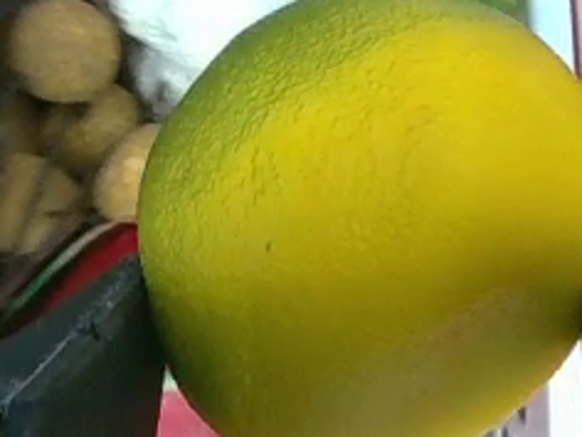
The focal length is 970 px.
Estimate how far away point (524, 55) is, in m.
0.128
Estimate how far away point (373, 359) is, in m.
0.122
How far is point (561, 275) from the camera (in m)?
0.130
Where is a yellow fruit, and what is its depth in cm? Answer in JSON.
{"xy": [373, 213], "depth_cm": 11.8}
